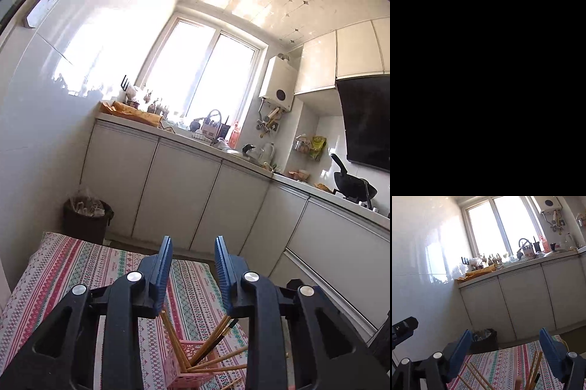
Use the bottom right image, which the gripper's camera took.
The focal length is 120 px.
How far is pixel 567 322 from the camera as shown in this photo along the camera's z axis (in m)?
0.98

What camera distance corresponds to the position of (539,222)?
1.41 m

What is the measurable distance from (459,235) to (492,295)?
102.5cm

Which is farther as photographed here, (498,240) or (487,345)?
(498,240)

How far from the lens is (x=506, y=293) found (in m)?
1.09

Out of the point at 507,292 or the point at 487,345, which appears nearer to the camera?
the point at 487,345

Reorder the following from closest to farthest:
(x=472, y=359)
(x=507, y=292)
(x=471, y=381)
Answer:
(x=471, y=381)
(x=472, y=359)
(x=507, y=292)

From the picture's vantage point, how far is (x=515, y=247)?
1.68 meters

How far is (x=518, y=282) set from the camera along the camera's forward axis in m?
1.05

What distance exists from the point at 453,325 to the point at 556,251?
120.5 centimetres

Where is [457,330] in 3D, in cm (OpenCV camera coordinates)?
(-27.3, 30.7, 96.2)

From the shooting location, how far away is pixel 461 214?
177.2cm

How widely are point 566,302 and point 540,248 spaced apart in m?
0.86

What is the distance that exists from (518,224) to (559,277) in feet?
3.79

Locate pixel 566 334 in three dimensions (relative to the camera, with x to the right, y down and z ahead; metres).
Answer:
(0.750, 0.406, 0.964)

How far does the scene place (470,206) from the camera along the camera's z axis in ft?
5.81

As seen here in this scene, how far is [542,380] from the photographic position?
30.6cm

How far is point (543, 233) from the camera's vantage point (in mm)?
1427

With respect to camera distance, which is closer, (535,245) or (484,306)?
(484,306)

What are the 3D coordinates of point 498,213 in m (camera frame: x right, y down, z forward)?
(0.118, -1.318, 1.695)

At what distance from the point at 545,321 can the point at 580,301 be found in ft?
1.33

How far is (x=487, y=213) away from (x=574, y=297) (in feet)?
5.97

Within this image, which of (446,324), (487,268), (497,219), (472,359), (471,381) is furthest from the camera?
(497,219)
